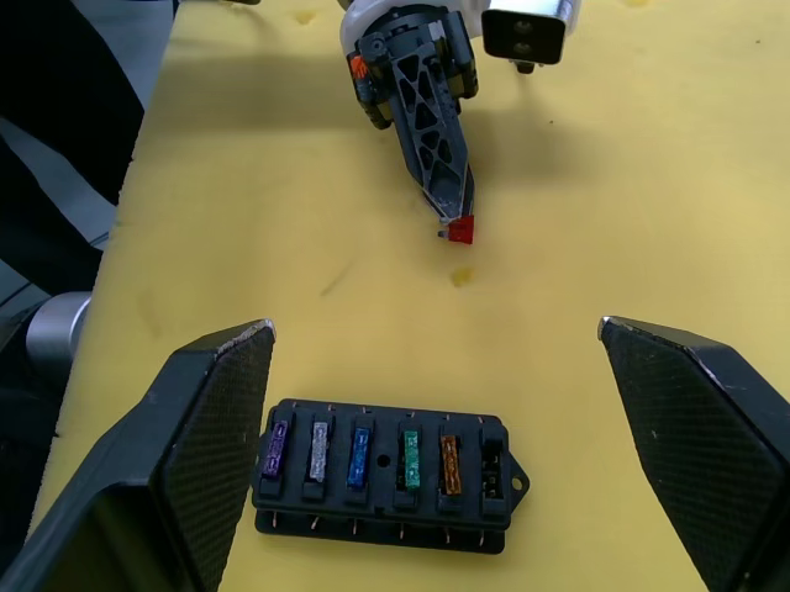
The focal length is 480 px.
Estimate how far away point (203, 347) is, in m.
0.079
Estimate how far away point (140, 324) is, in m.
0.237
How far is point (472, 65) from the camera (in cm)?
23.4
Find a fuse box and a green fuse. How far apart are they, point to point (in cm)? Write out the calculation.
Fuse box: pixel (363, 474), depth ≈ 17.6 cm
Green fuse: pixel (410, 437), depth ≈ 18.2 cm
Difference across the image ≈ 2.1 cm
Depth difference = 18.2 - 17.6 = 0.6 cm
Straight-line distance = sqrt(difference across the image^2 + depth difference^2) = sqrt(2.1^2 + 0.6^2) = 2.2 cm
